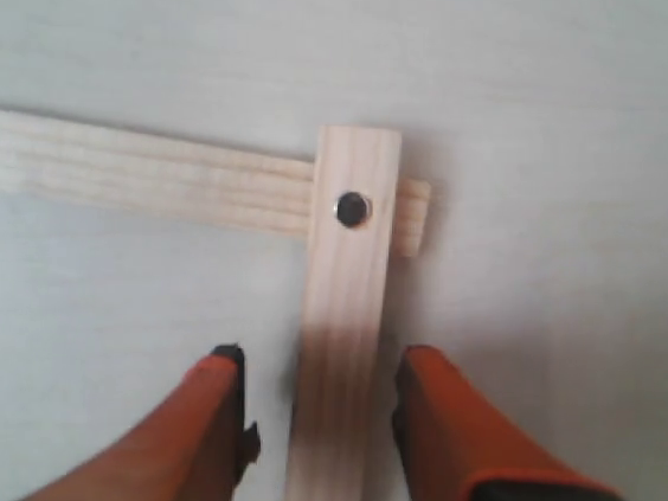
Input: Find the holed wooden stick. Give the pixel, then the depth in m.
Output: (349, 318), 0.12 m
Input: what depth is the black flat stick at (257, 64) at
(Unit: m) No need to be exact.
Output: no black flat stick in this image
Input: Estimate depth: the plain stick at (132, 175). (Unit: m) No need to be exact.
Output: 0.12
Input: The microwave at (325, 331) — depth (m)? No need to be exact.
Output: not in the image
